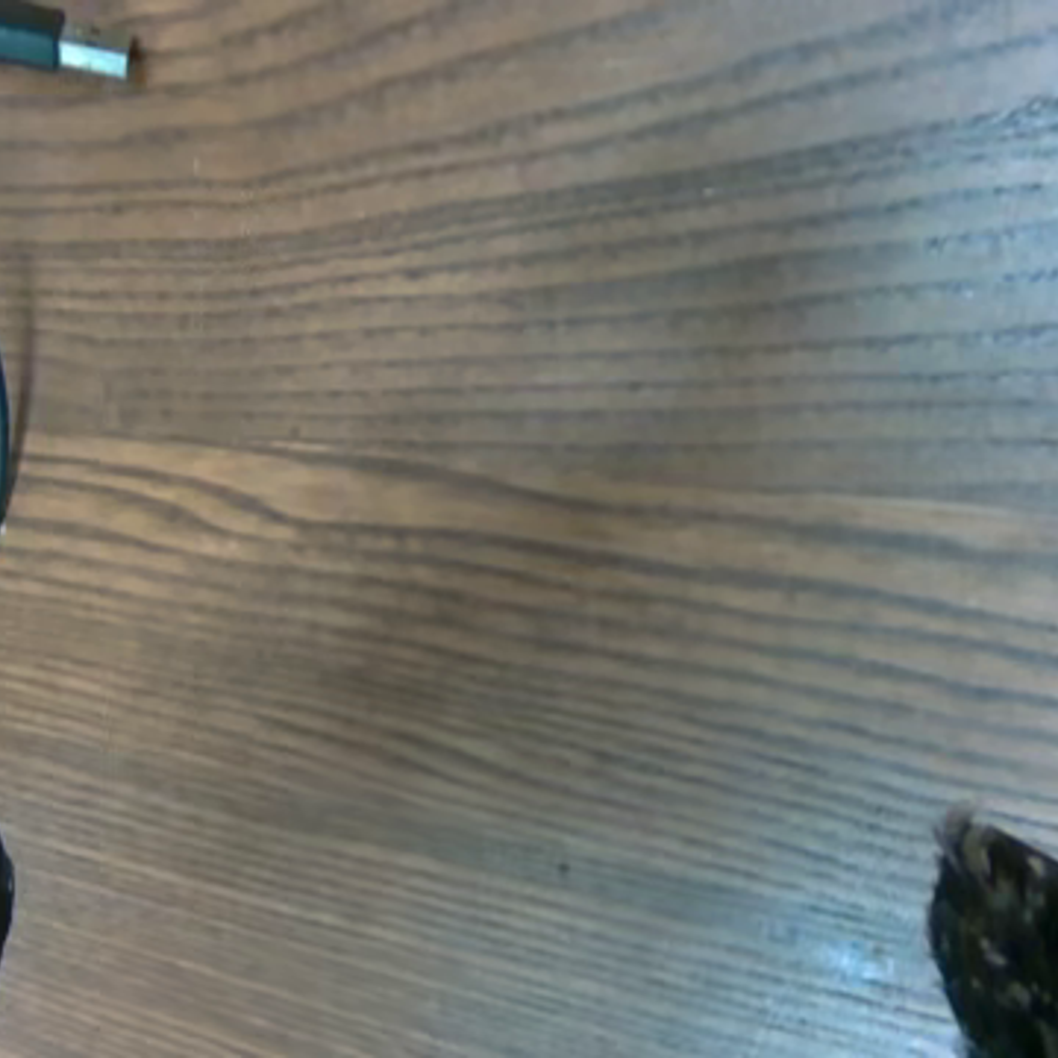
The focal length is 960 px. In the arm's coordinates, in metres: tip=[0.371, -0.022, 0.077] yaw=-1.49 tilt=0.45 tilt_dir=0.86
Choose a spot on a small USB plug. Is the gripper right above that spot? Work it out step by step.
Small USB plug: at (69, 48)
Going straight down, the gripper lands at: (620, 656)
Offset right in the image: about -0.104 m
Offset up in the image: about 0.110 m
Image right, in the arm's axes = (cos(yaw), sin(yaw)) = (cos(-1.49), sin(-1.49)) = (0.081, -0.997)
Image up, in the arm's axes = (-sin(yaw), cos(yaw)) = (0.997, 0.081)
Move = offset right * image right + offset up * image up = -0.104 * (0.081, -0.997) + 0.110 * (0.997, 0.081) = (0.101, 0.113) m
New position = tip + move = (0.371, -0.022) + (0.101, 0.113) = (0.472, 0.091) m
Distance to move = sqrt(0.101^2 + 0.113^2) = 0.152 m
Lined up (within 0.02 m)? 0.152 >= 0.02, so no
